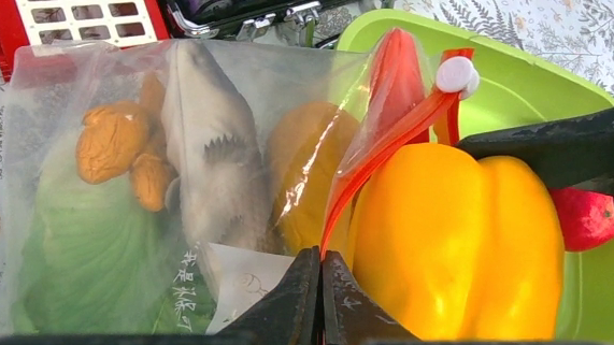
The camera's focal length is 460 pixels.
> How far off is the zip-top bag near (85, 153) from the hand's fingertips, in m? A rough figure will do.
0.12 meters
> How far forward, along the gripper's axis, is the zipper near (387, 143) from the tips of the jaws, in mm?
30 millimeters
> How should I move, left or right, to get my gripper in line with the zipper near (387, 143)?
Right
